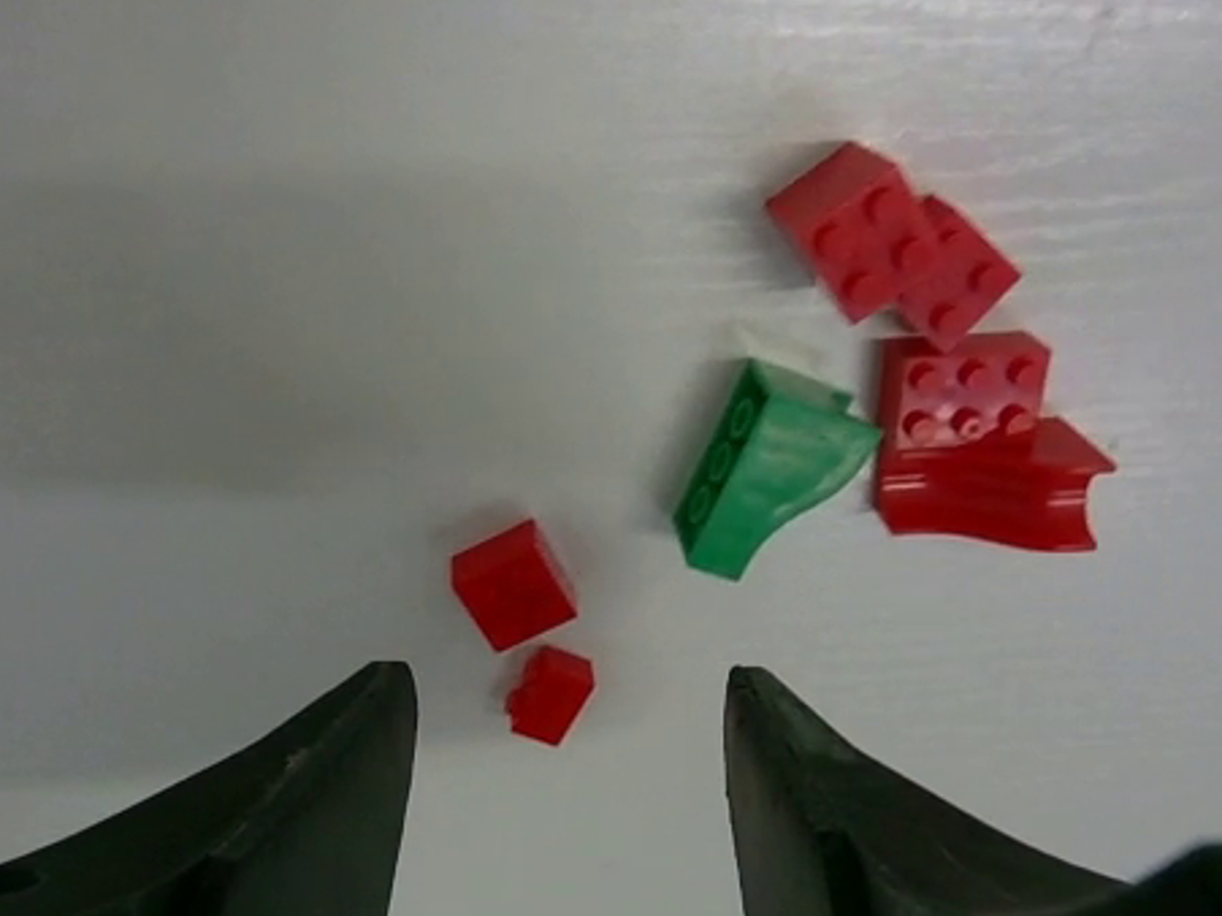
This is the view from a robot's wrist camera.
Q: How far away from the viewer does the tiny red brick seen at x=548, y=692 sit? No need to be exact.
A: Approx. 19 centimeters
